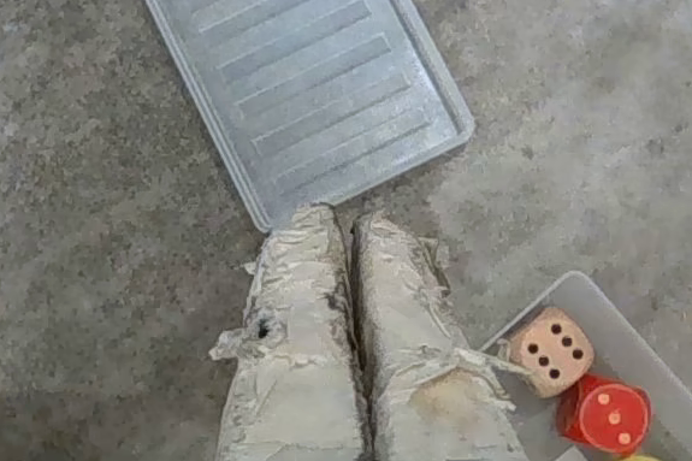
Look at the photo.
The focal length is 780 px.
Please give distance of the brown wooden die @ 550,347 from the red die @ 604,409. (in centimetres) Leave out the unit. 5.4
